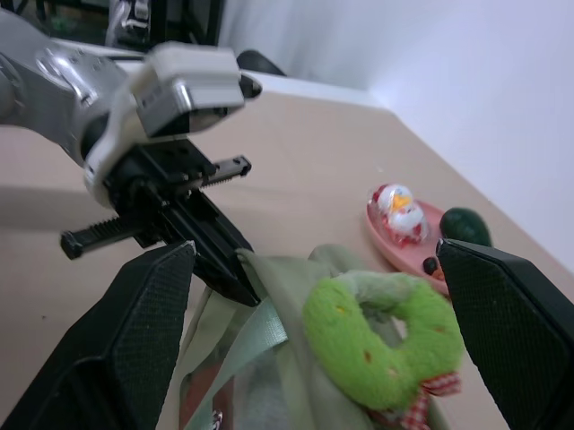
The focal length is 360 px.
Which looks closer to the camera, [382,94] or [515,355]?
[515,355]

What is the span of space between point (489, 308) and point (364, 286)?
3.14 inches

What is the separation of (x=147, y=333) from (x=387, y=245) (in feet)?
1.269

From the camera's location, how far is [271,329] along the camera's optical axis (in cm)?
16.1

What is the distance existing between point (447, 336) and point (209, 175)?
146mm

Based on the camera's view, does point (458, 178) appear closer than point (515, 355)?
No

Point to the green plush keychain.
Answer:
[386, 335]

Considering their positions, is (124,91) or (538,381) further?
(124,91)

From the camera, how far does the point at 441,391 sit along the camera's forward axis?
134 millimetres

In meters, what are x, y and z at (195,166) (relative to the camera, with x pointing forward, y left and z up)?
(0.204, 0.050, 0.028)

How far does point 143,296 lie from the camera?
0.068 m

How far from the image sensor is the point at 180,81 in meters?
0.146

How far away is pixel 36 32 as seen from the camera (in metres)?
0.215

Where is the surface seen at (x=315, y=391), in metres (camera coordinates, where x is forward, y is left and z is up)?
(0.140, -0.013, -0.070)

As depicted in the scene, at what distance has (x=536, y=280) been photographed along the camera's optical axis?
70mm

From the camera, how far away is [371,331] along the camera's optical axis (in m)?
0.157

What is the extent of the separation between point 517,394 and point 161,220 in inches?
6.73

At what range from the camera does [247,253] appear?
177 mm
